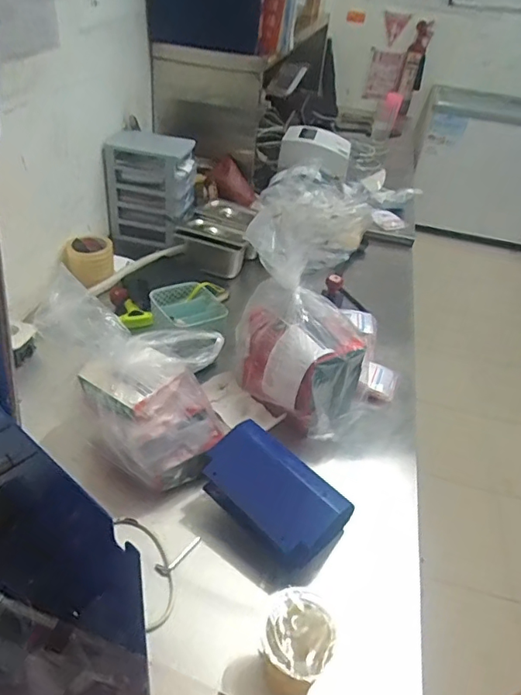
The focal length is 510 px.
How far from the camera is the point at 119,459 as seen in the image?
2.409 ft

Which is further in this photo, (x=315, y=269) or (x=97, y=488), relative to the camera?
(x=315, y=269)

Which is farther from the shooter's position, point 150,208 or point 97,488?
point 150,208

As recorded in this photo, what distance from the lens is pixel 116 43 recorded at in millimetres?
1133

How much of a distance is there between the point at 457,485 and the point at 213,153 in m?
1.360

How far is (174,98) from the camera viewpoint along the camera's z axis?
1380mm

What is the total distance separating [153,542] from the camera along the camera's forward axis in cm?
69.5

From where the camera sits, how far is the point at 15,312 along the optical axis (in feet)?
3.136

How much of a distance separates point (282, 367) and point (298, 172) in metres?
0.833

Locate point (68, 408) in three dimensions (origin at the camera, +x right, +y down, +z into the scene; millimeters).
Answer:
(-276, 87, 739)

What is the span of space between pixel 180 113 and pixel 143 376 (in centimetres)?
97.7

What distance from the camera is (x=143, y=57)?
4.117ft

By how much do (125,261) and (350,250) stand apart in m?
0.555

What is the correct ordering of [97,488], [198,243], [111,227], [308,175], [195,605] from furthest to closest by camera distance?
[308,175] → [111,227] → [198,243] → [195,605] → [97,488]

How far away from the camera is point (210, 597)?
3.252 feet

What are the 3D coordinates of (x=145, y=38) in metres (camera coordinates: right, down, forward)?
(-0.273, -0.733, 1.219)

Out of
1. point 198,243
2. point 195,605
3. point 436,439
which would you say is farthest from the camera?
point 436,439

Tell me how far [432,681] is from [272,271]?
3.902 feet

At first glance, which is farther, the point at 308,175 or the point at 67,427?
the point at 308,175

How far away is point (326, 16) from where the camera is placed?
2311 millimetres

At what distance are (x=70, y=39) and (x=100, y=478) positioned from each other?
0.820 metres

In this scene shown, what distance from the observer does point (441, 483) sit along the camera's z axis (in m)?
1.772

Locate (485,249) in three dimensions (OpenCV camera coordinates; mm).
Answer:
(1180, -514, 2693)
